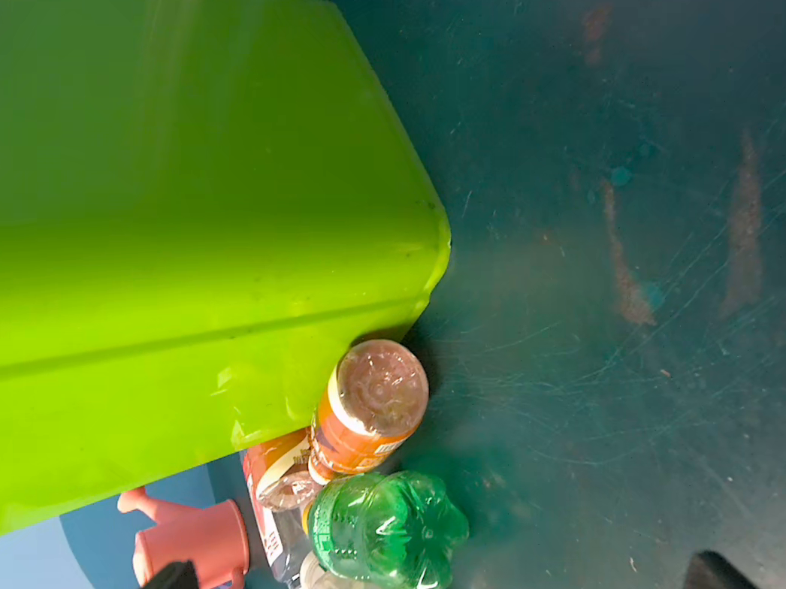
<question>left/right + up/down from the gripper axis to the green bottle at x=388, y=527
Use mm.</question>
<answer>17 to the left / 142 down</answer>
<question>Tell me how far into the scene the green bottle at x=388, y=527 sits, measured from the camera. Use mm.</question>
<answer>276</answer>
